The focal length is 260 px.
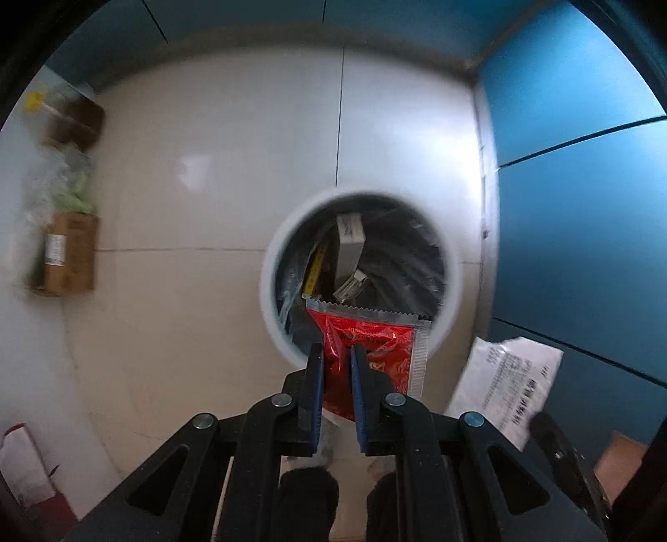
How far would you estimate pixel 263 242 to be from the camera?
1.648 feet

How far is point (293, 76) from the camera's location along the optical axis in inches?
17.95

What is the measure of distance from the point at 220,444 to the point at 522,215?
57.7 centimetres

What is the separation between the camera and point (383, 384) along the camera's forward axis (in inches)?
3.78

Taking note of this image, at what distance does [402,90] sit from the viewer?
0.49 metres

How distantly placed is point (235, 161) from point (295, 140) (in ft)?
0.46

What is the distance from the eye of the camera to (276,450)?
0.199ft

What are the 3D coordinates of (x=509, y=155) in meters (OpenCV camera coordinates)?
(0.400, -0.292, 0.410)

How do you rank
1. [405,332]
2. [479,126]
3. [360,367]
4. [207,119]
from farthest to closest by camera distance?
[479,126]
[207,119]
[405,332]
[360,367]

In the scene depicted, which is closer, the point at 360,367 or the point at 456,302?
the point at 360,367

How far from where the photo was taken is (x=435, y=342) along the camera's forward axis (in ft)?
1.04

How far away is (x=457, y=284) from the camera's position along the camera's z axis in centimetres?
31.2

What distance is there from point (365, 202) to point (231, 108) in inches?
17.37

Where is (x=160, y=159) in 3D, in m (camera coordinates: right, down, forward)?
(-0.412, -0.301, 0.443)

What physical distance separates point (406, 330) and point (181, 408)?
2.174ft

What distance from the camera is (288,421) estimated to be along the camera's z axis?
0.244ft

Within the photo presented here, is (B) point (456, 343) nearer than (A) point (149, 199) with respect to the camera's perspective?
No

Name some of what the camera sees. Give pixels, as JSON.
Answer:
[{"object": "crinkled red foil sachet", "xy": [367, 346]}, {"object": "round white-rimmed trash bin", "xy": [271, 267]}]
